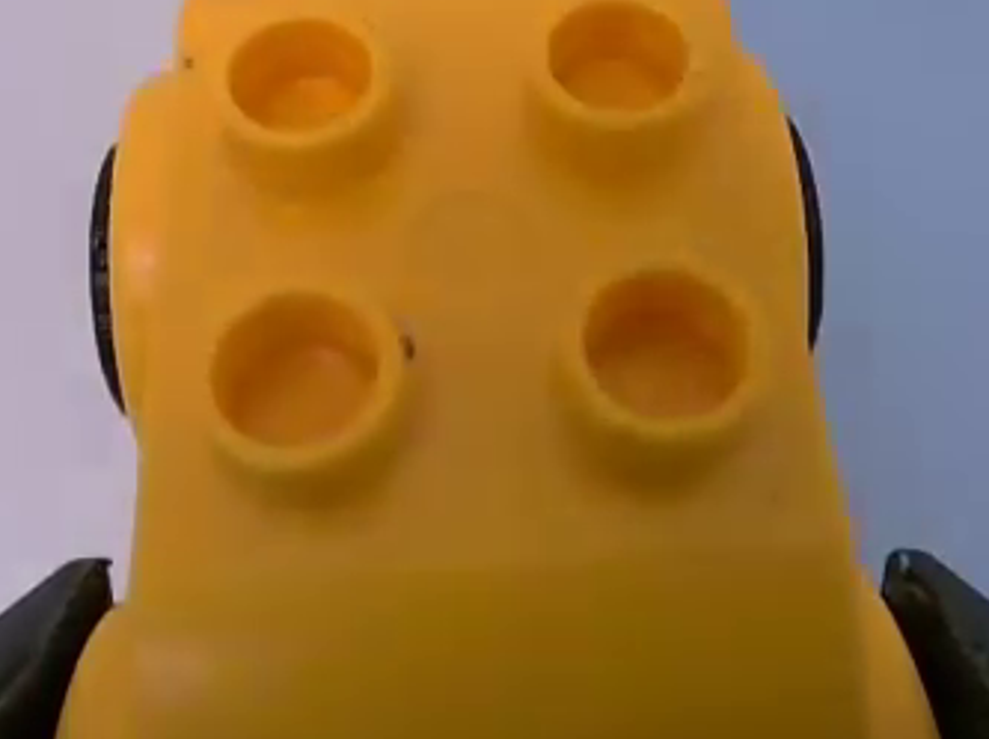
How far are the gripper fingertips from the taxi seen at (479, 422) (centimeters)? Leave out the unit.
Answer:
3.3
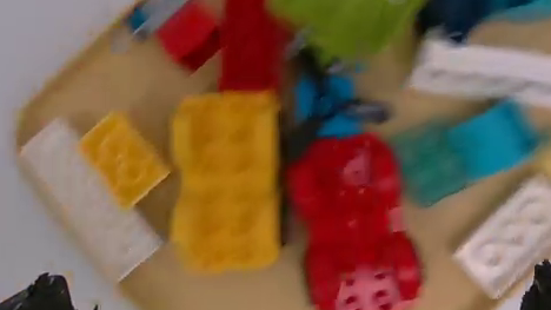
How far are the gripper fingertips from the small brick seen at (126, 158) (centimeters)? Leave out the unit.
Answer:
19.3
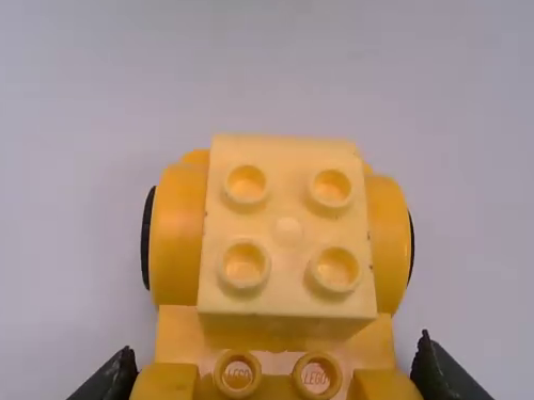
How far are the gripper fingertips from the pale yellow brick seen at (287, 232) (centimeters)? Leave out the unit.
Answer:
3.9
